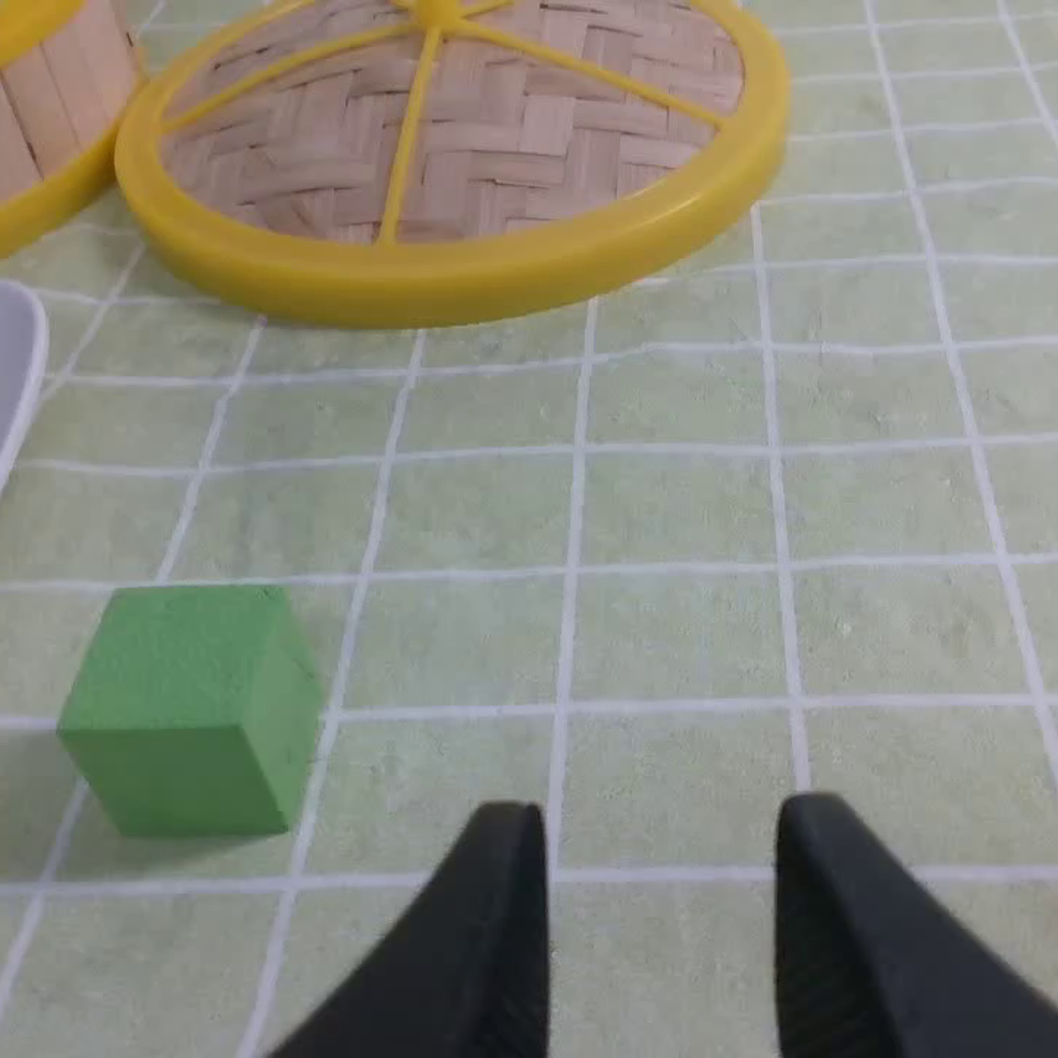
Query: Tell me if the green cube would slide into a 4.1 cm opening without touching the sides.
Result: Nope
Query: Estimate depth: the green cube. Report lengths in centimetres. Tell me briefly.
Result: From the lens, the green cube is about 24.0 cm away.
